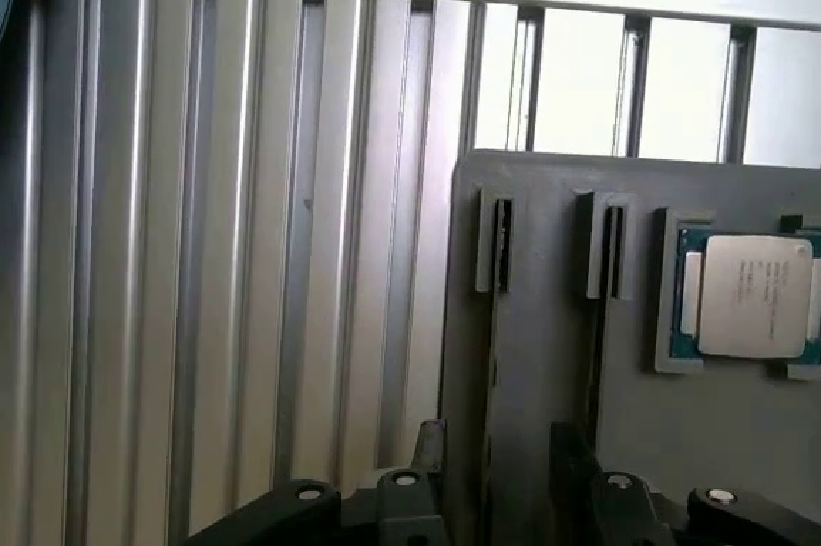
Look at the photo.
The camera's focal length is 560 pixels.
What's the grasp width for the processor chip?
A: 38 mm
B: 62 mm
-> A: 38 mm
